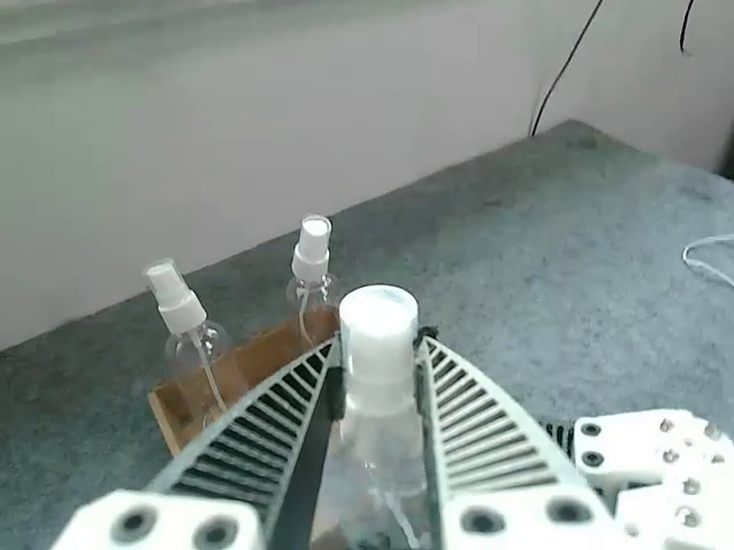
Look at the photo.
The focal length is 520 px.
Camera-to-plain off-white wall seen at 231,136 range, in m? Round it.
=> About 0.46 meters
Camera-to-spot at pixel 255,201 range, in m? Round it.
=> About 0.50 meters
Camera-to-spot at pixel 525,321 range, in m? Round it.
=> About 0.44 meters
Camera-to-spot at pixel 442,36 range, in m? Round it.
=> About 0.51 meters
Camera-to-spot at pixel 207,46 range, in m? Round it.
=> About 0.41 meters
